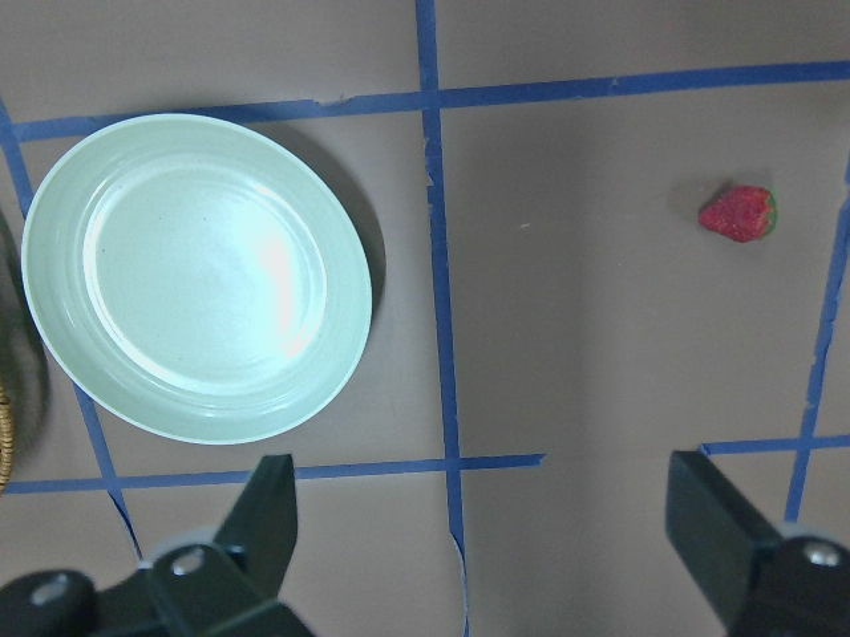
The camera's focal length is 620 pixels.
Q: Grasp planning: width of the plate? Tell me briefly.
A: Somewhere near 195 mm.
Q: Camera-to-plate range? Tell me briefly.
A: Approximately 370 mm.
